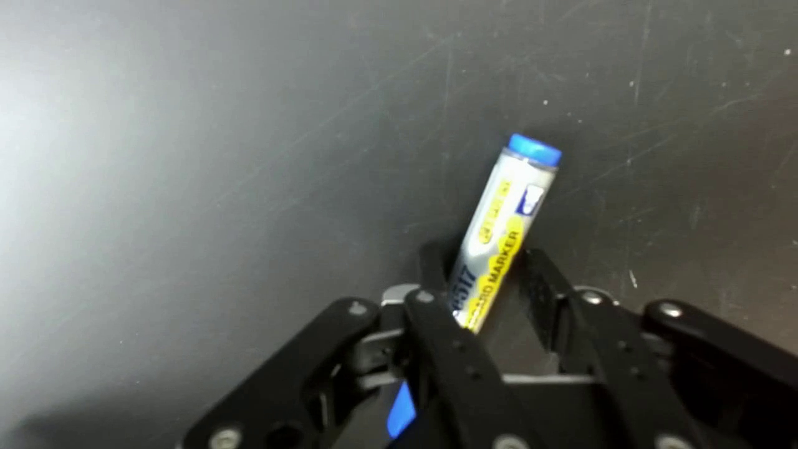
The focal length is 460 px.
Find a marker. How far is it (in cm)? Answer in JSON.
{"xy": [498, 218], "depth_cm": 15.5}
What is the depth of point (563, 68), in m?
0.155
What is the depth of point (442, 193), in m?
0.168
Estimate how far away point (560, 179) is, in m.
0.170
